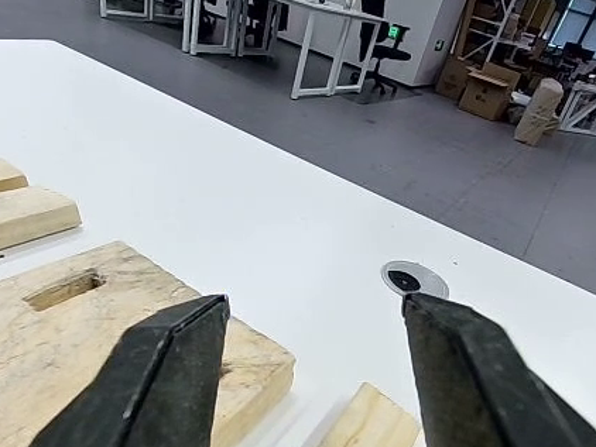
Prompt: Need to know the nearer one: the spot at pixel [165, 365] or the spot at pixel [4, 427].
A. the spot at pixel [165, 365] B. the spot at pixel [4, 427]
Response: A. the spot at pixel [165, 365]

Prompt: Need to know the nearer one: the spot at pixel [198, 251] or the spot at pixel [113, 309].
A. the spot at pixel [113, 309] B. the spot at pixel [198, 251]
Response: A. the spot at pixel [113, 309]

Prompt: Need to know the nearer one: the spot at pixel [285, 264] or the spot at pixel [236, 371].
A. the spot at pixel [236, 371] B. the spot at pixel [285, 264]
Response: A. the spot at pixel [236, 371]

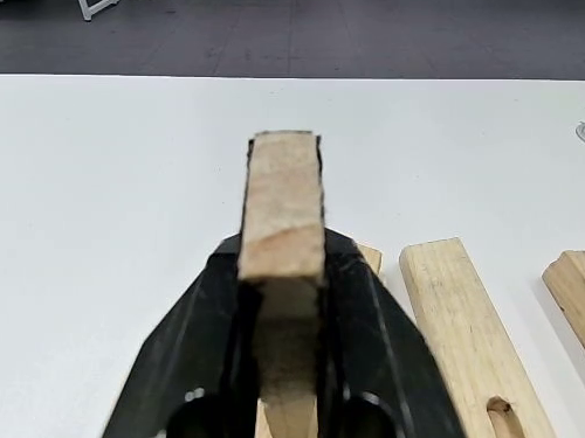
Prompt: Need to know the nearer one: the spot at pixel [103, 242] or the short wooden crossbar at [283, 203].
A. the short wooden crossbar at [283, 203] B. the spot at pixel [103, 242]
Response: A. the short wooden crossbar at [283, 203]

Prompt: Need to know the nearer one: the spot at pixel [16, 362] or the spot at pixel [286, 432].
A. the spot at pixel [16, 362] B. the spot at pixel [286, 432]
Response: B. the spot at pixel [286, 432]

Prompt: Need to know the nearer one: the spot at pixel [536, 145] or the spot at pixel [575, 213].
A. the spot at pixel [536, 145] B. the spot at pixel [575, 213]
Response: B. the spot at pixel [575, 213]

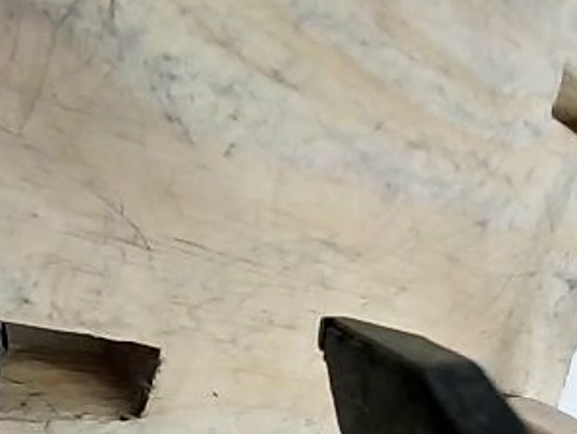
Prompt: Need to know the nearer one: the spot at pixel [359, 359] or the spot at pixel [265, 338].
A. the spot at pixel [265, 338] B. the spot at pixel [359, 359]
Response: B. the spot at pixel [359, 359]

